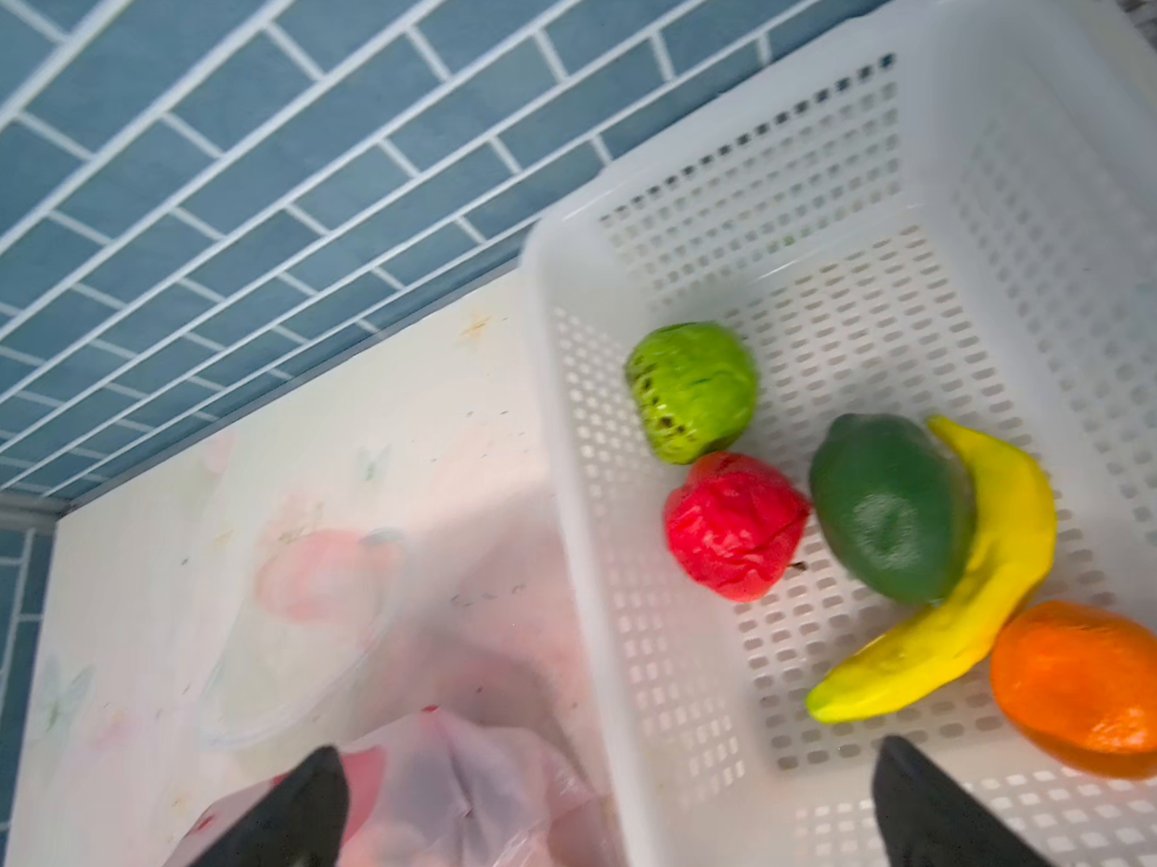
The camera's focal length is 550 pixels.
Question: How wide must the gripper open to fit around the red strawberry? Use m. Just the number.
Answer: 0.063

Question: Does the orange or the banana sit farther from the camera?
Answer: banana

Question: Find the depth of the bumpy light green fruit at [692, 391]. Use m. Just the number.
Answer: 0.290

Question: How far away from the viewer does the dark green fruit at [892, 508] sit? Use m. Just the number.
Answer: 0.243

